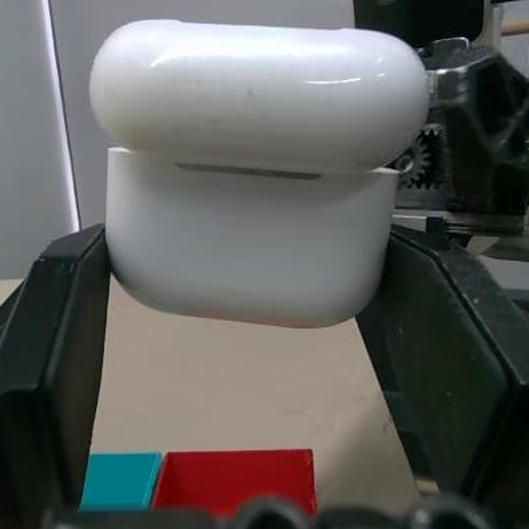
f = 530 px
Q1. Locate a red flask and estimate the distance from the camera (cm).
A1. Not in frame.

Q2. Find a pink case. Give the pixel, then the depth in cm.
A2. Not in this picture.

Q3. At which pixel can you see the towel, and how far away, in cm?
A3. Not in this picture.

